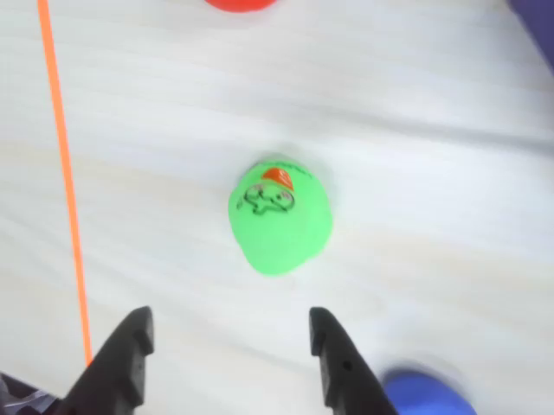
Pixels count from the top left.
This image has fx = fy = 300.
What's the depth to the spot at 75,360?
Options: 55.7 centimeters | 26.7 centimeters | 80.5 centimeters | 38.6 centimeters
26.7 centimeters
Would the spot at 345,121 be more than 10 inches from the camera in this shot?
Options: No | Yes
No
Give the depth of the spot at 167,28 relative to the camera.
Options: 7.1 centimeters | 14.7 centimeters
14.7 centimeters
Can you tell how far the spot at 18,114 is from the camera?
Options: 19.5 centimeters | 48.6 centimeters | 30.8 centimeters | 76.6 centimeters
19.5 centimeters
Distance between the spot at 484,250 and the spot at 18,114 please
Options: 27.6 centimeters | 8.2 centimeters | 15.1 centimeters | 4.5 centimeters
27.6 centimeters
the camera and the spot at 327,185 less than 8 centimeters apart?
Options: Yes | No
No
